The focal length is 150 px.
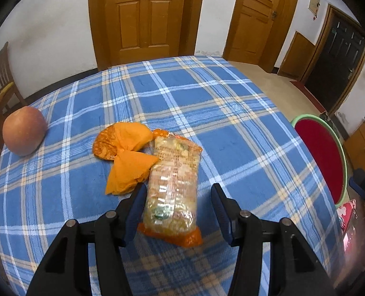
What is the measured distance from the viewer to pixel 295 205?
0.126 m

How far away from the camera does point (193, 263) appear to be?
0.094 m

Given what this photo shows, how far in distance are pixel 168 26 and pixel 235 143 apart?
160.6cm

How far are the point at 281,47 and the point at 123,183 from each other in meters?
2.422

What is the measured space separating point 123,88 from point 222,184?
20.0 centimetres

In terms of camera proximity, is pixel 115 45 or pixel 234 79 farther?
pixel 115 45

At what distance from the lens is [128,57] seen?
4.299 feet

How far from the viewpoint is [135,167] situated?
116mm

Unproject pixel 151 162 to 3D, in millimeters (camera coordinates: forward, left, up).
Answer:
(118, 25, -11)

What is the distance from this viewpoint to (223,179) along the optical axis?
0.139 metres

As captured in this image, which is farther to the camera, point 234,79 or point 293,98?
point 293,98

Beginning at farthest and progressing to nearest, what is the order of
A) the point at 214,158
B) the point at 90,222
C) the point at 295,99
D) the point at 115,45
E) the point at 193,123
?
the point at 295,99
the point at 115,45
the point at 193,123
the point at 214,158
the point at 90,222

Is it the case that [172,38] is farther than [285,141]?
Yes

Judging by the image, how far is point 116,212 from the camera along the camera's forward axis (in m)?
0.074

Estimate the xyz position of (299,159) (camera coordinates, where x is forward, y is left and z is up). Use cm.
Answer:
(16.2, -17.0, -1.7)

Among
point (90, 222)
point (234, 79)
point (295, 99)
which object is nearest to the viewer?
point (90, 222)

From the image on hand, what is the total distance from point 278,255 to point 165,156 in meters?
0.110

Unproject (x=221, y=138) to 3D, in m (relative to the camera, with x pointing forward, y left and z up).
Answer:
(0.167, -0.046, 0.011)

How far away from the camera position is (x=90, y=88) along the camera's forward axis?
20.2 centimetres

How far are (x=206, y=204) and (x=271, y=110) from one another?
19.3cm

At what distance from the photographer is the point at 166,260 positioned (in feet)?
0.306

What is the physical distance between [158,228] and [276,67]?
2.574m

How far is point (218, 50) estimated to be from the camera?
1327mm
